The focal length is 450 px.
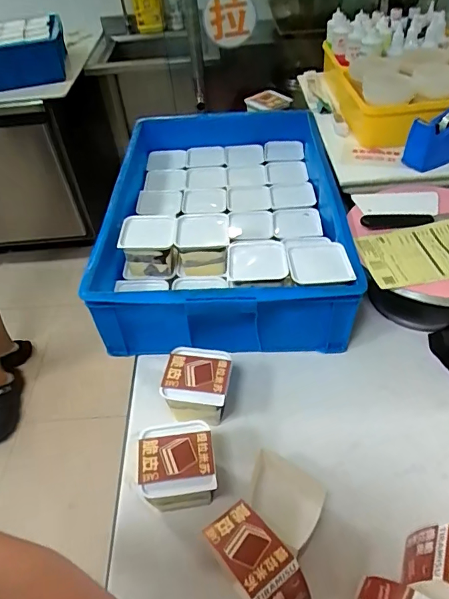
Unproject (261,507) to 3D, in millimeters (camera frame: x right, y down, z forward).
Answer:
(50, 281, 608)

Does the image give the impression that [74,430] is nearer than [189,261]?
No

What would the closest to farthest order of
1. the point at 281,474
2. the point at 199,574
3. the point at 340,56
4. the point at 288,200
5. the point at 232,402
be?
the point at 199,574 < the point at 281,474 < the point at 232,402 < the point at 288,200 < the point at 340,56

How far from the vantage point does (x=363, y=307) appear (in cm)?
80.7

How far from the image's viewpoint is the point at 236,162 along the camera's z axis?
109.4cm

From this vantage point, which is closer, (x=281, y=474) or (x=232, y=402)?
(x=281, y=474)

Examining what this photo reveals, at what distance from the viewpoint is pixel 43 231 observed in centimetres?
238.0

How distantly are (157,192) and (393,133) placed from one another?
51.6 centimetres

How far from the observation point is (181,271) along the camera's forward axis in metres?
0.808

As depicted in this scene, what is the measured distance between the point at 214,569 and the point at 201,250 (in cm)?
46.2

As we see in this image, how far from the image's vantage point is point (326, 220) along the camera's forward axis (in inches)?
35.00

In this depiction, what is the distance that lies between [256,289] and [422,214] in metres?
0.339

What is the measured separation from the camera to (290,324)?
711 mm

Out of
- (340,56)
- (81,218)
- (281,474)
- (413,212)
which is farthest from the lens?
(81,218)

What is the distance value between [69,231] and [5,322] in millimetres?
642

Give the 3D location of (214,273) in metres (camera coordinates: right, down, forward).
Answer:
(-0.017, -0.046, 0.805)

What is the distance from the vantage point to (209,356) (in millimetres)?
676

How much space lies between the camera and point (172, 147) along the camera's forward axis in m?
1.132

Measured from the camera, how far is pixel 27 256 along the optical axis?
8.088ft

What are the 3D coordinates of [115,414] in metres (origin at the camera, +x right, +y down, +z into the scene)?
(-0.413, 0.438, 1.712)

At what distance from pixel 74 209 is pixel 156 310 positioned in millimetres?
1809

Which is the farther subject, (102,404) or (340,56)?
(102,404)

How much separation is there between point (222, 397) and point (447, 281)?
38.0 centimetres
